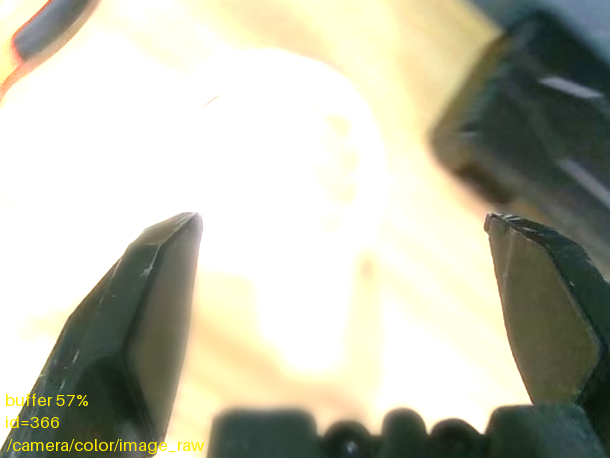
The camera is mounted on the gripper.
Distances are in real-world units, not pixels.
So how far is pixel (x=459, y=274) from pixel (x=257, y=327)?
9.1 centimeters
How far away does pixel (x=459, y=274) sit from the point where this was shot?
21.8 centimeters
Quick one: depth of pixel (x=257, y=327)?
19.5 centimeters
